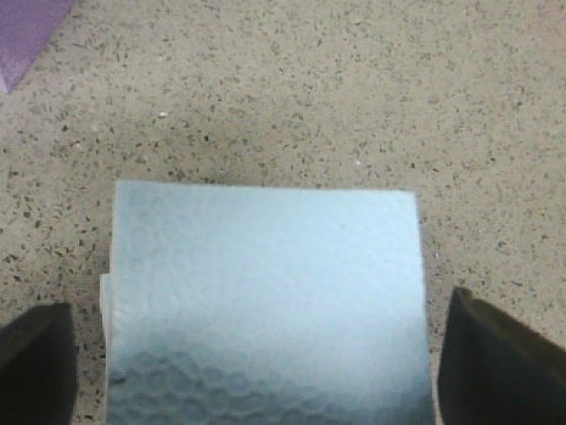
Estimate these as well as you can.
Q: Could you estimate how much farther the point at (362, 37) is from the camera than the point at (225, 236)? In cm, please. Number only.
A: 17.5
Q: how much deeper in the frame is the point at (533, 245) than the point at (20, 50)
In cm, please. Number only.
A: 6.2
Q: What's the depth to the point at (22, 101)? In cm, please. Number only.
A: 22.6
